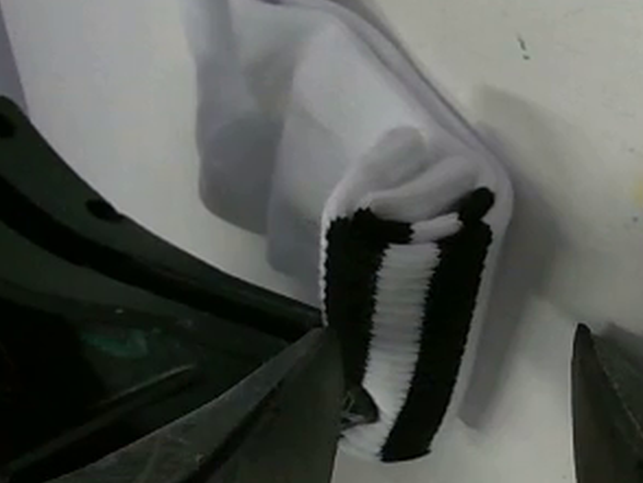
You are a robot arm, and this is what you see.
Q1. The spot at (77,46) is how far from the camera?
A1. It's roughly 17.2 inches from the lens.

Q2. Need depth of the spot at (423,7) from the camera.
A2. Estimated at 6.2 inches.

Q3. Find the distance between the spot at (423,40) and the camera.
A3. I'd say 6.4 inches.

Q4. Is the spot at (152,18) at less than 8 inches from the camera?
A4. no

